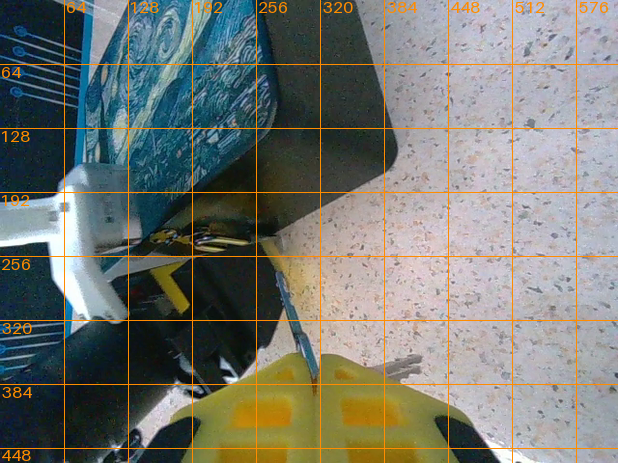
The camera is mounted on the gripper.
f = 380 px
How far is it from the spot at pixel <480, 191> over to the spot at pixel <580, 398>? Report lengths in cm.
8.9 cm

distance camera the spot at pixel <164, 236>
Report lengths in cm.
21.2 cm

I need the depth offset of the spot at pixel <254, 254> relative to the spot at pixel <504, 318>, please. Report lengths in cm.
5.2 cm

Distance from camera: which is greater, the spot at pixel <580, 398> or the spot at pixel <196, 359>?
the spot at pixel <196, 359>

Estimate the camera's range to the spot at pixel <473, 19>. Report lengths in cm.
17.4 cm

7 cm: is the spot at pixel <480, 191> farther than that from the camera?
yes

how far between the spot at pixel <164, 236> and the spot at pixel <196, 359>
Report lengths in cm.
7.3 cm

